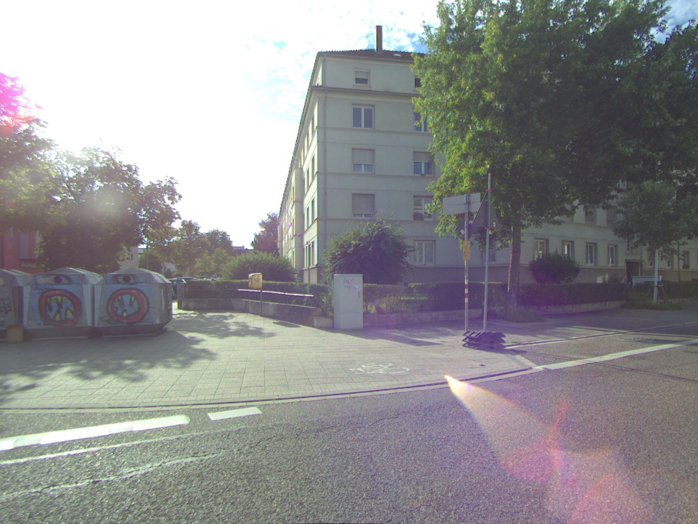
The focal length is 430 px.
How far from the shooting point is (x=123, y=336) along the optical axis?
31.0 ft

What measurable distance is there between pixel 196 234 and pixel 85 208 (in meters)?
32.5

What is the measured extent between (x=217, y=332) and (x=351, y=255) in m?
7.95

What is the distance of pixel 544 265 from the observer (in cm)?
2261

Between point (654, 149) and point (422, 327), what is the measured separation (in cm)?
762

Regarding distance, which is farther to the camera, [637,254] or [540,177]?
[637,254]

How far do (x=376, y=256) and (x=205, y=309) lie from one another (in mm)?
6876

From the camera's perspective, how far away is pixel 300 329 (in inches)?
419

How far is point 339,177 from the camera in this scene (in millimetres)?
29264

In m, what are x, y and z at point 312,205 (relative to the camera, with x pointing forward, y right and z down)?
(30.36, -2.62, -3.83)

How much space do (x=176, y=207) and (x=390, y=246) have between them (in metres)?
12.9

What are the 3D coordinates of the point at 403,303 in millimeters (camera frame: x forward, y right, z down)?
(13929, 1762, 1291)

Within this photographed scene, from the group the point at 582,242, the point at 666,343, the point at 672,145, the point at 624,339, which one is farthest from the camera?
the point at 582,242

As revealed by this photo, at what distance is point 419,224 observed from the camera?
3038 centimetres

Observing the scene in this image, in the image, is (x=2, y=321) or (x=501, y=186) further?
(x=501, y=186)

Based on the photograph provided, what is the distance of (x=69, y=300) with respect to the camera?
9.92 metres

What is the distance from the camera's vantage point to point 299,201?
130 feet

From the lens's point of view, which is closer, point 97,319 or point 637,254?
point 97,319

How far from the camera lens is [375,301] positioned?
13137 millimetres

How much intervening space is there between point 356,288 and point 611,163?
7.58 meters

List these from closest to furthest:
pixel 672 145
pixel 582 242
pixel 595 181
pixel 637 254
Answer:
pixel 672 145 → pixel 595 181 → pixel 582 242 → pixel 637 254

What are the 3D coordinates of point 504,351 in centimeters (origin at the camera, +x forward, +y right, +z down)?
(780, 280, 154)

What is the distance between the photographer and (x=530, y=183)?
12520 millimetres
